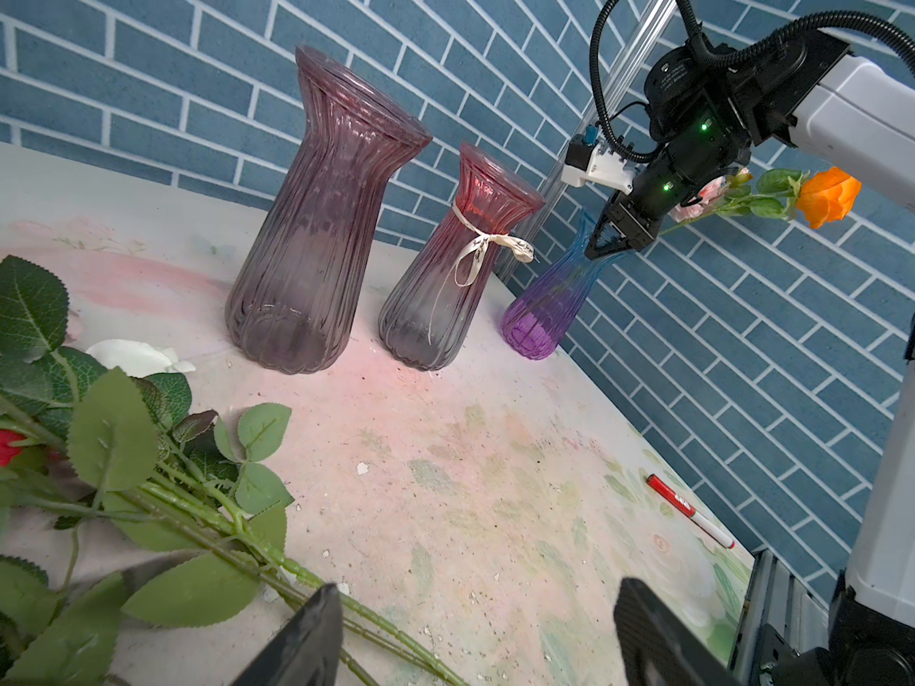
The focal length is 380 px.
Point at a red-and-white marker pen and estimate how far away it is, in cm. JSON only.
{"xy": [655, 482], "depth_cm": 57.2}
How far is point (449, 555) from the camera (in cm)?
30.6
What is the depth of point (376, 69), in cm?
51.8
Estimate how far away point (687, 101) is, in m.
0.402
